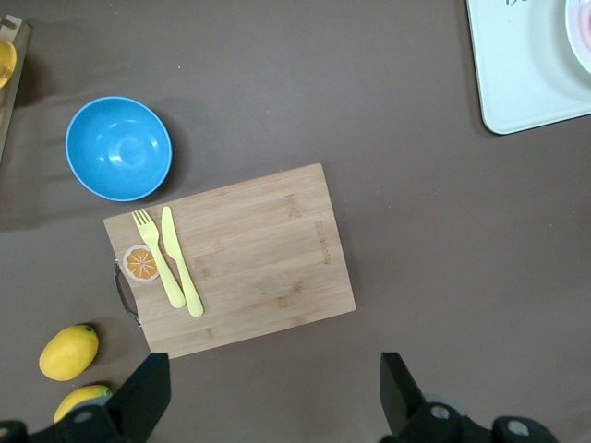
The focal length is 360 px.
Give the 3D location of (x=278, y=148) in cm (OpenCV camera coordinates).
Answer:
(-3.0, -11.5, 53.2)

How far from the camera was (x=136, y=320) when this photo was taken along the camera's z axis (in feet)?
1.844

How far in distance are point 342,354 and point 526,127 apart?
46.2 centimetres

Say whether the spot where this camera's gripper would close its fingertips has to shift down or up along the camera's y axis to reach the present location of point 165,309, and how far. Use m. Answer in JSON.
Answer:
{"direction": "down", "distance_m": 0.067}

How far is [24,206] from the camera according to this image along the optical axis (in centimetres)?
52.3

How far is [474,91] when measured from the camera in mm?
536

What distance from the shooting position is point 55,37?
48.9 centimetres

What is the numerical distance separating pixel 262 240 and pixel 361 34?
33.2 cm

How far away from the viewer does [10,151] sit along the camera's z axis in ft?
1.671

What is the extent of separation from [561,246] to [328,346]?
42.0 cm

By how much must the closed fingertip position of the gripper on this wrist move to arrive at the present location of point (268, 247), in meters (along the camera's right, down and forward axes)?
(-0.035, -0.029, 0.378)

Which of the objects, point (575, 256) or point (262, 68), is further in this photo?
point (575, 256)

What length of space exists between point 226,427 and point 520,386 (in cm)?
51.7

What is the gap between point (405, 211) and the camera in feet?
1.839

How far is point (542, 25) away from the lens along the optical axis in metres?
0.525

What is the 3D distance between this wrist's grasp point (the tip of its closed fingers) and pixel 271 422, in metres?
0.521

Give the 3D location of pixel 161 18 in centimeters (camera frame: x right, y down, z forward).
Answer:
(-19.1, -28.7, 49.3)

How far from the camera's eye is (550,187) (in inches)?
22.38

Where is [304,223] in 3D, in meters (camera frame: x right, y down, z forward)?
(0.009, -0.003, 0.540)

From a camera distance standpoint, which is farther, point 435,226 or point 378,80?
point 435,226

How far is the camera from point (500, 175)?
56.0 centimetres

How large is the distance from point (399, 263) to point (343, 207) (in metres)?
0.130

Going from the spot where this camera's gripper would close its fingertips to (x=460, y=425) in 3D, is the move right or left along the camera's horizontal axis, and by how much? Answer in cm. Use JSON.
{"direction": "right", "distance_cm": 5.5}

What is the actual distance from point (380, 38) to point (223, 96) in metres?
0.243

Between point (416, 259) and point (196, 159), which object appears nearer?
point (196, 159)
